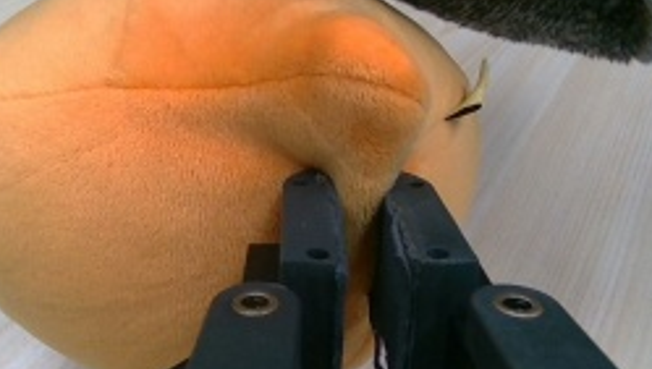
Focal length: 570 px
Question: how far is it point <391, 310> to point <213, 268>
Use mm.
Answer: 34

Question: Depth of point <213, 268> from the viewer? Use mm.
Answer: 100

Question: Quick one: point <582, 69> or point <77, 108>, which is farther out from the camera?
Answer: point <582, 69>

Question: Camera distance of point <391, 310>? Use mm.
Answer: 85

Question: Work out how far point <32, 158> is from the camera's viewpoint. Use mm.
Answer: 99

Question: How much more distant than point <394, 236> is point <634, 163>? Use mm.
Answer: 175

